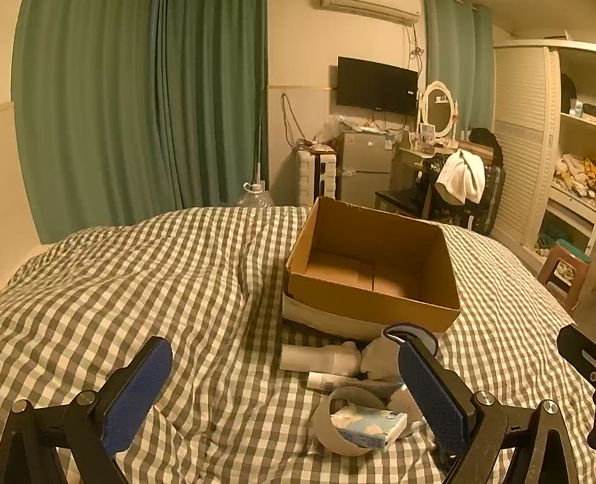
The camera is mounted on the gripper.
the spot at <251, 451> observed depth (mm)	216
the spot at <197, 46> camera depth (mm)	1795
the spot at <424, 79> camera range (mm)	2036
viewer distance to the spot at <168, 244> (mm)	433
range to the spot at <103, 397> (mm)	56
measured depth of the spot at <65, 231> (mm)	914
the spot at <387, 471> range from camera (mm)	199
